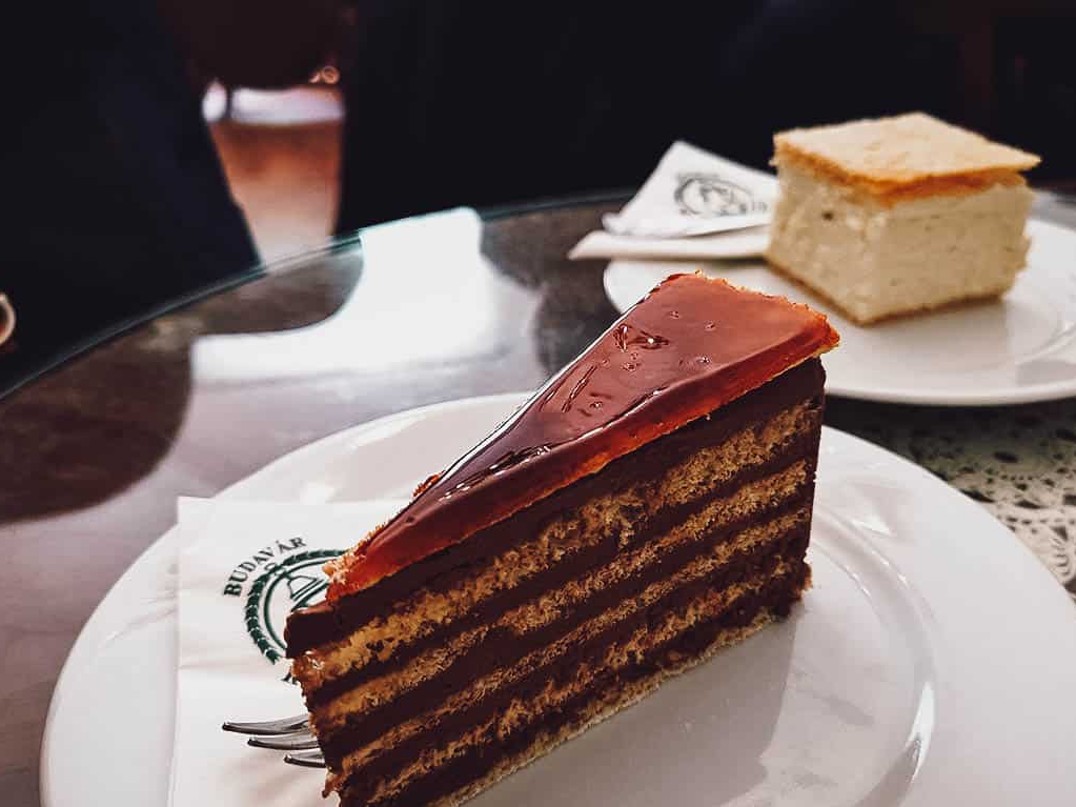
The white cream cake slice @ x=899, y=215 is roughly 63 millimeters across.
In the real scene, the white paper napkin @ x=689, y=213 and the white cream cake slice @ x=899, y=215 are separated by 88 millimeters, point to point.
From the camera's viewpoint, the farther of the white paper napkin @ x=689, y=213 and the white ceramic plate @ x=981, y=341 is the white paper napkin.
